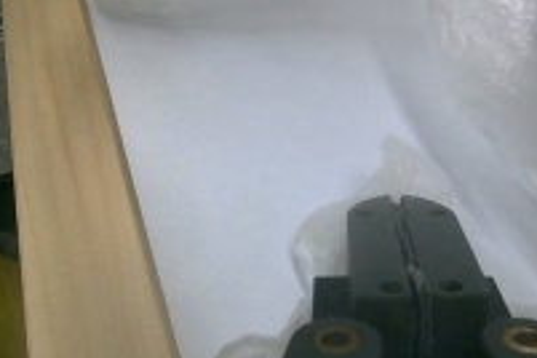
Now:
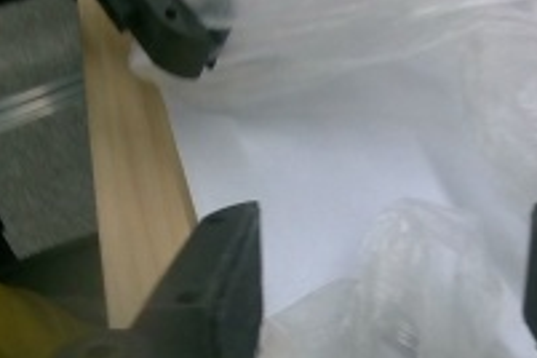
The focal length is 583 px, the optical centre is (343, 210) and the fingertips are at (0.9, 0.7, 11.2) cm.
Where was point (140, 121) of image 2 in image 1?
[65, 41]
